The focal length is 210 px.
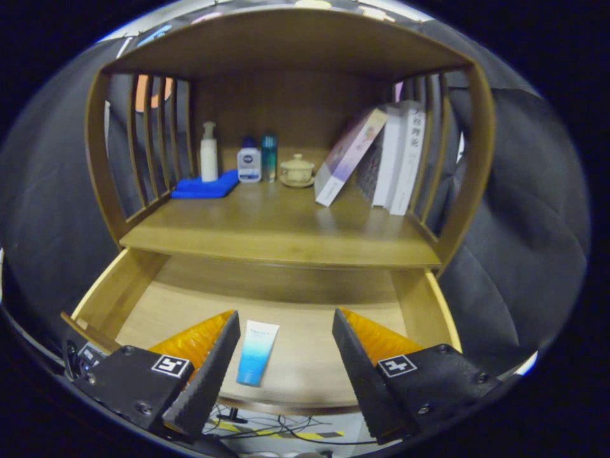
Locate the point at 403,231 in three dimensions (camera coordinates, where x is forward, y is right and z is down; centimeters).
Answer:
(33.9, 17.9, 0.4)

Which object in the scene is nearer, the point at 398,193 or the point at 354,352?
the point at 354,352

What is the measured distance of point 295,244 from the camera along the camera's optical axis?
28.8cm

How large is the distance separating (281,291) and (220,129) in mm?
485

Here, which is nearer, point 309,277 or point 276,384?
point 276,384

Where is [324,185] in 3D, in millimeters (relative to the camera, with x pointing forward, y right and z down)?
(390, 38, -97)

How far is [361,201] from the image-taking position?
0.442 meters

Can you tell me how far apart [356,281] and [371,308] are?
6.9 cm

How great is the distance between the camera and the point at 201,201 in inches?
15.79

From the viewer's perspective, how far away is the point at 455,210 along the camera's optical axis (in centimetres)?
23.5

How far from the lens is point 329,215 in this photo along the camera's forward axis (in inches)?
14.77

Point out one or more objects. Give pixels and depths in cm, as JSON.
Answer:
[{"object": "drawer", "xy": [132, 299], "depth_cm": 24.6}, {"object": "countertop", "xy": [272, 229], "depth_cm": 32.1}]

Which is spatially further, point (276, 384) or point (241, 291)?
point (241, 291)

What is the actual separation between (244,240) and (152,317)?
232mm

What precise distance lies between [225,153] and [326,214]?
0.354 metres

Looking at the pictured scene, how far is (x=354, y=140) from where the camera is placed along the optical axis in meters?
0.331

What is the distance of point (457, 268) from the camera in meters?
0.713

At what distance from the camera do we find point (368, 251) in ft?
0.925
